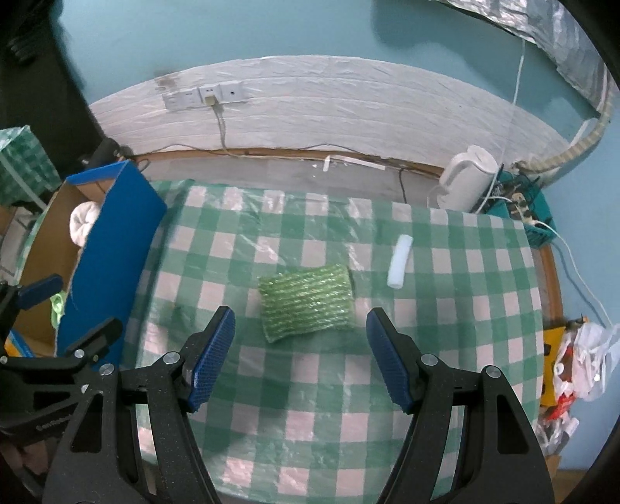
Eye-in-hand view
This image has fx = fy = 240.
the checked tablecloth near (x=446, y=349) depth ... 9.3 in
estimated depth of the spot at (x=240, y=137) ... 32.9 in
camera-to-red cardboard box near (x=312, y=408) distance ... not found
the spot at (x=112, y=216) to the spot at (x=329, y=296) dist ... 10.9 in
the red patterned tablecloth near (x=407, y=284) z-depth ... not in the image
